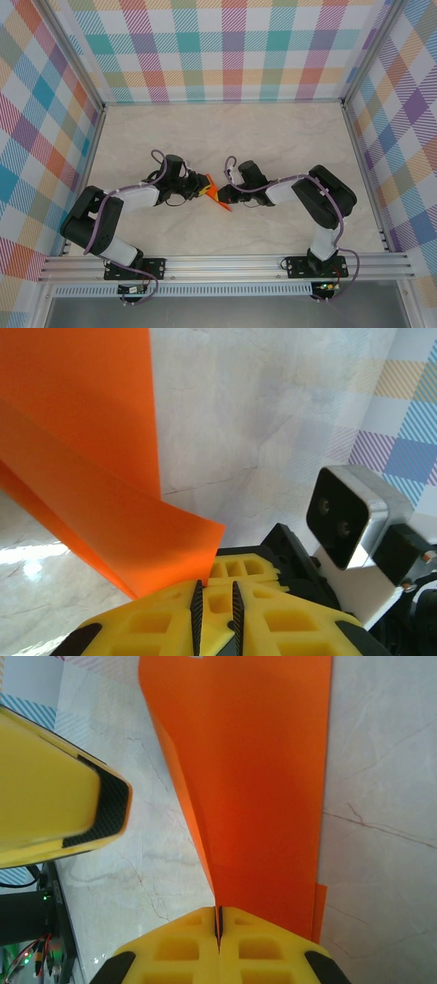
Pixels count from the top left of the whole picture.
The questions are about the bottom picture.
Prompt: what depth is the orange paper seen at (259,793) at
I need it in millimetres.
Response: About 104 millimetres

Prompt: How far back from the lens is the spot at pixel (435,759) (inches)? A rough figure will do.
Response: About 3 inches

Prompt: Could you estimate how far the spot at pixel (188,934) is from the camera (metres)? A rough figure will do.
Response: About 0.07 metres

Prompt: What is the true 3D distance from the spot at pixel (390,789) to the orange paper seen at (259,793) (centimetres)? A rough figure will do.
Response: About 4 centimetres

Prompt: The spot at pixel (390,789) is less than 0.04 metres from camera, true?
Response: No

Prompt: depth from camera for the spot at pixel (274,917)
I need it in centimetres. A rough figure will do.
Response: About 10 centimetres

